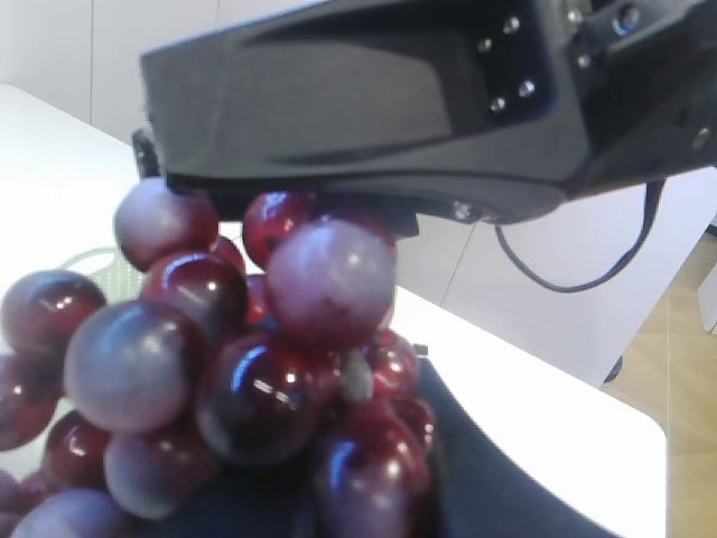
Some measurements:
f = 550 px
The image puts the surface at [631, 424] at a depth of 66.0 centimetres.
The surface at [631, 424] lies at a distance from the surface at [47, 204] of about 78.2 centimetres.
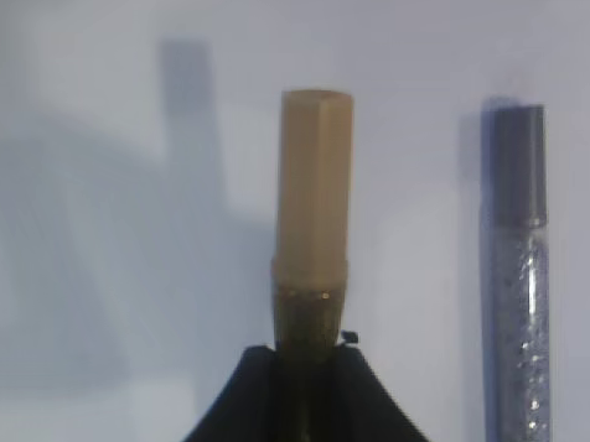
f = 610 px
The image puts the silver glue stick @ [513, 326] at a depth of 17.5 centimetres.
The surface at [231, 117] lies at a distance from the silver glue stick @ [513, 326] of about 9.9 centimetres.
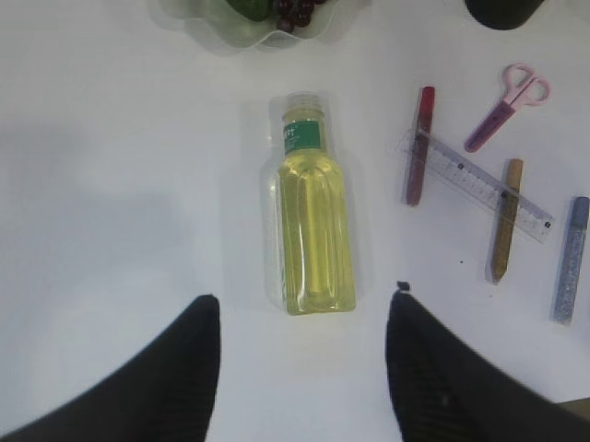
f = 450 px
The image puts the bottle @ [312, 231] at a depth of 39.3 centimetres.
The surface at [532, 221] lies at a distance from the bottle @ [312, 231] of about 22.8 centimetres.
